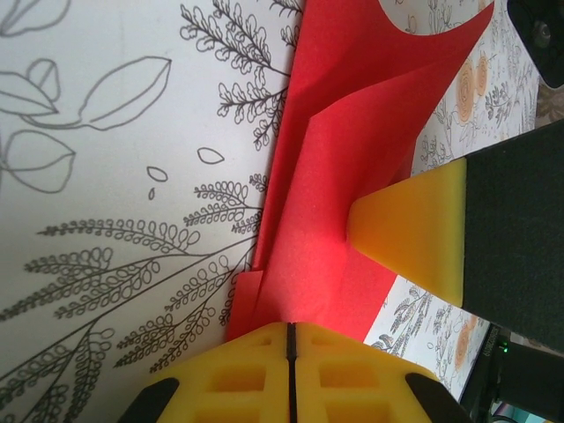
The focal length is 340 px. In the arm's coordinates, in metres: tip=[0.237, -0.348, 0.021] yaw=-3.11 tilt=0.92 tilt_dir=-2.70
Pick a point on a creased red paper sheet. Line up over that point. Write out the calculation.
Creased red paper sheet: at (368, 81)
Spot straight below the gripper: (273, 330)
Offset right in the picture ≈ 0.038 m
Offset up in the picture ≈ 0.074 m
Picture right, in the arm's axes = (cos(yaw), sin(yaw)) = (cos(-3.11), sin(-3.11)) = (-1.000, -0.032)
Picture up, in the arm's axes = (-sin(yaw), cos(yaw)) = (0.032, -1.000)
Move = offset right × picture right + offset up × picture up = 0.038 × (-1.000, -0.032) + 0.074 × (0.032, -1.000) = (-0.036, -0.075) m
Goal = tip + move = (0.237, -0.348) + (-0.036, -0.075) = (0.201, -0.423) m
Distance to move = √((-0.036)² + (-0.075)²) = 0.083 m
Lined up before moving (within 0.02 m)? 0.083 ≥ 0.02, so no
